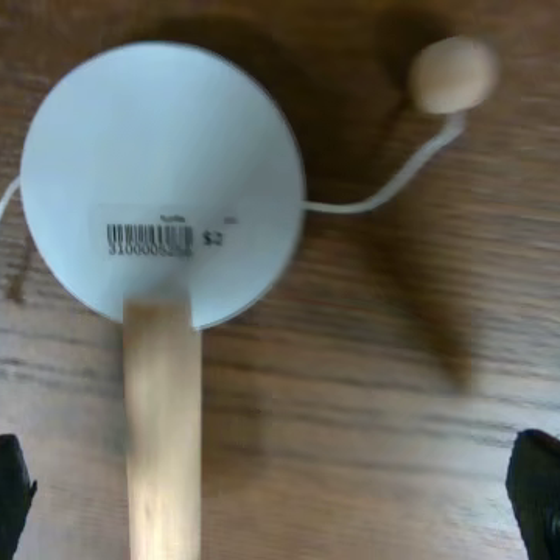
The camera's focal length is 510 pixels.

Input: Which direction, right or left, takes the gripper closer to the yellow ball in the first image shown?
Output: Right.
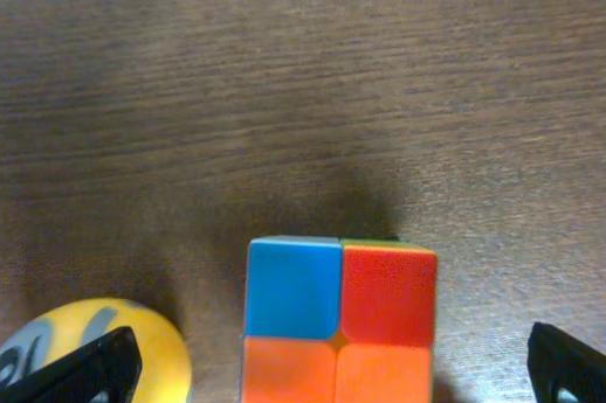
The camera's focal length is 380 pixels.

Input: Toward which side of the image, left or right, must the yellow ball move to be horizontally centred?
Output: Right.
